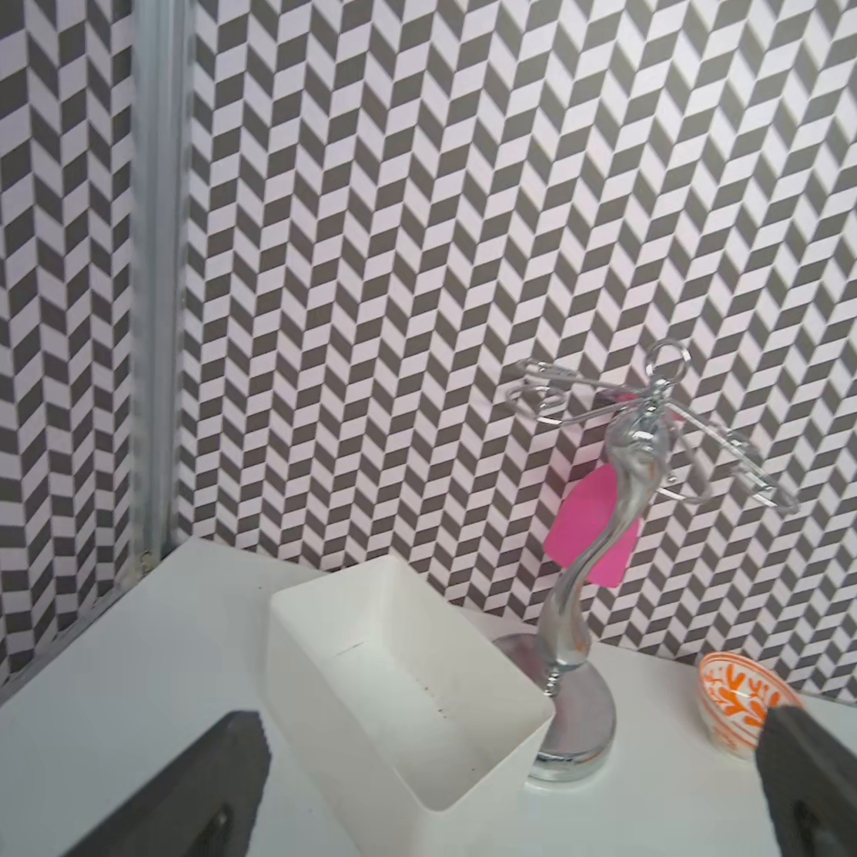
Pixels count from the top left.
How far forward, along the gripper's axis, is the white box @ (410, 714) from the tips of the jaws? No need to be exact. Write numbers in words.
twenty-five centimetres
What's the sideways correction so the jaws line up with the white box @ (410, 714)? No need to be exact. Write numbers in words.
left: seven centimetres
